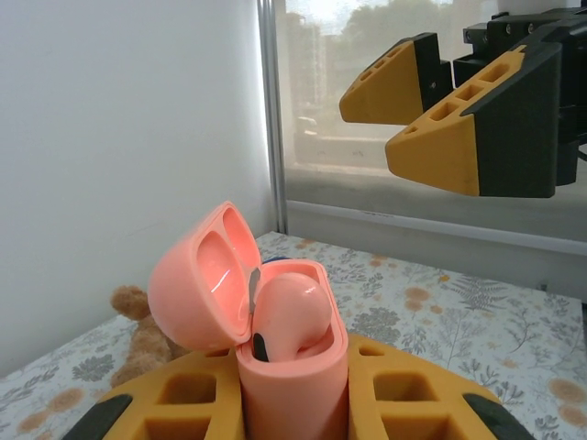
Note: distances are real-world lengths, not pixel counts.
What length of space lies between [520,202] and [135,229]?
79.4cm

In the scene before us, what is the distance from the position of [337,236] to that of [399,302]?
1.294 feet

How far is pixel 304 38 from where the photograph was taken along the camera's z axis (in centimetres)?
89.5

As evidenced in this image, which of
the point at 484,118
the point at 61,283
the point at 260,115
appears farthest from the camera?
the point at 260,115

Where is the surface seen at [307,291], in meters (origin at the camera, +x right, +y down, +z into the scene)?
(0.003, 0.014, 0.069)

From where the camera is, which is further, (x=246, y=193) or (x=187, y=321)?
(x=246, y=193)

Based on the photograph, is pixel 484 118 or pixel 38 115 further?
pixel 38 115

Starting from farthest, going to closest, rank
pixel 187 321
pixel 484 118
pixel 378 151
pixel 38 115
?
pixel 378 151 → pixel 38 115 → pixel 484 118 → pixel 187 321

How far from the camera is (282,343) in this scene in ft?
0.219

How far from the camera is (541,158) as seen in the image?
0.143 metres

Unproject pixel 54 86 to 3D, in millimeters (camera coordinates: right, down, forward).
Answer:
(-373, -212, 568)

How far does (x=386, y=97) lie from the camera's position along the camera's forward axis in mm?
250

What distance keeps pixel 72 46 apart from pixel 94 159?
0.183 meters

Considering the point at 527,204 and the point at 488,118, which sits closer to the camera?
the point at 488,118

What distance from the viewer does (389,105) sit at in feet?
0.828

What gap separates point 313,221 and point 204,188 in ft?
1.161

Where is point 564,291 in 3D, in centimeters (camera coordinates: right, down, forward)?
(57.4, 14.8, 74.6)

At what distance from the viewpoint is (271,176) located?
39.76 inches

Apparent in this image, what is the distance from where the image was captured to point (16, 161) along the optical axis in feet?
1.785

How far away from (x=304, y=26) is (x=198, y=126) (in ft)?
1.205

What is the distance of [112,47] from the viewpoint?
0.629m

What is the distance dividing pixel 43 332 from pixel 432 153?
70.4cm

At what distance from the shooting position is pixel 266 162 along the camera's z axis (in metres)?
1.003
